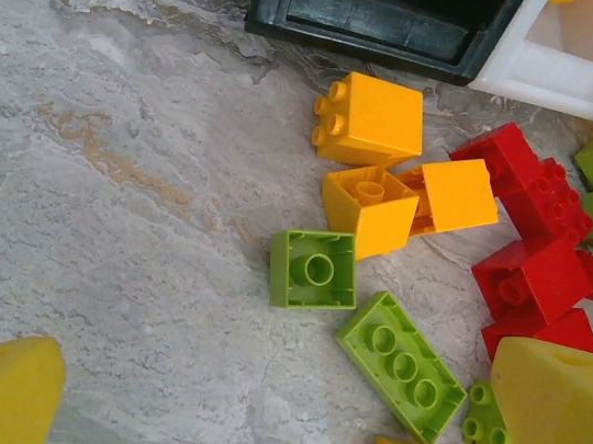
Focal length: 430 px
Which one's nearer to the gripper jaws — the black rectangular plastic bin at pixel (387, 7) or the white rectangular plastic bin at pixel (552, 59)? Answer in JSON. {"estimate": "black rectangular plastic bin"}
